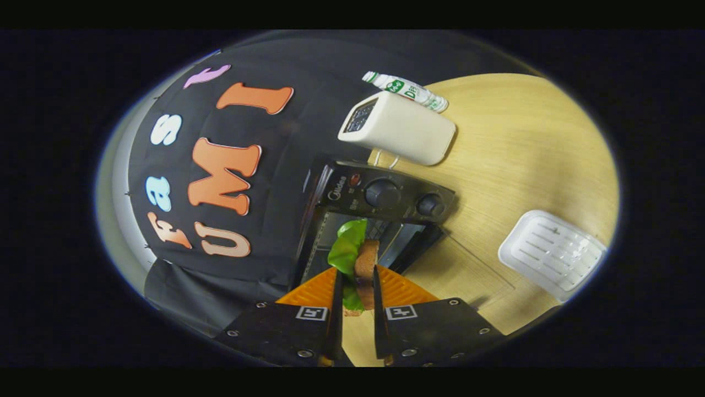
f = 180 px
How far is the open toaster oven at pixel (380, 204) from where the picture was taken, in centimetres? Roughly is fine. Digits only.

18

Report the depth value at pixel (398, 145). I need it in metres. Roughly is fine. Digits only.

0.26

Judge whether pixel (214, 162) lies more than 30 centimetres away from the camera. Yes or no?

Yes.

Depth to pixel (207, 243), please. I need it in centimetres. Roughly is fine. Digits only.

69

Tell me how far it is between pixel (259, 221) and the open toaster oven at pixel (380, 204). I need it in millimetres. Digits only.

728

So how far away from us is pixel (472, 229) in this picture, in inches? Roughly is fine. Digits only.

8

